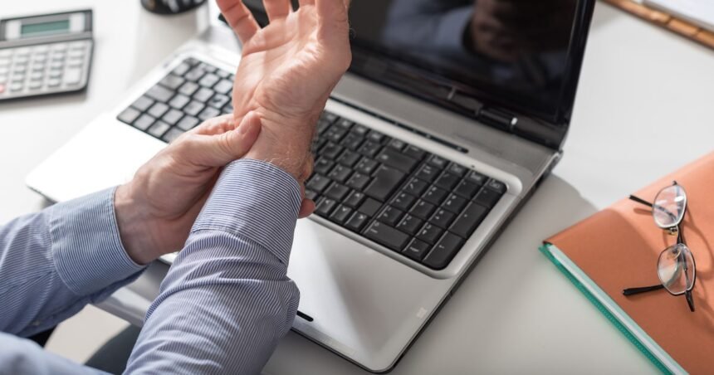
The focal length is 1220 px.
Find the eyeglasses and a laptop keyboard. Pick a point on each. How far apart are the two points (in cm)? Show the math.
Eyeglasses: pixel (676, 254), depth ≈ 104.2 cm
Laptop keyboard: pixel (347, 171), depth ≈ 114.5 cm
Difference in the image plane ≈ 29.2 cm
Depth difference = 114.5 − 104.2 = 10.3 cm
Distance = √(difference in the image plane² + depth difference²) = √(29.2² + 10.3²) = 31.0 cm
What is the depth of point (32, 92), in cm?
127.4
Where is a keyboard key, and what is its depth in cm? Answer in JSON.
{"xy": [386, 236], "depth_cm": 109.3}
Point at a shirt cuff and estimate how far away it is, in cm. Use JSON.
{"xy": [254, 206], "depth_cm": 100.1}
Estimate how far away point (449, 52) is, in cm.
117.4
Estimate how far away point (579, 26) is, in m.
1.067
